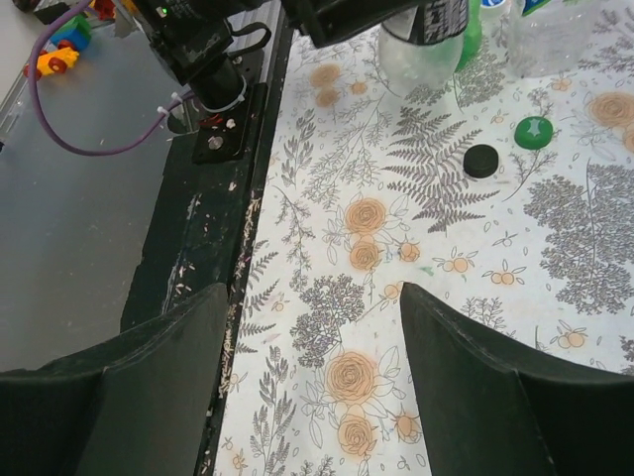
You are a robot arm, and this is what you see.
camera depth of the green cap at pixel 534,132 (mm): 338
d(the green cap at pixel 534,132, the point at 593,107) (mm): 63
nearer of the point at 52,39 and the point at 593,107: point at 593,107
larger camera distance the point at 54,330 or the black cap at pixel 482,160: point at 54,330
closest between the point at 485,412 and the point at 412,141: point at 485,412
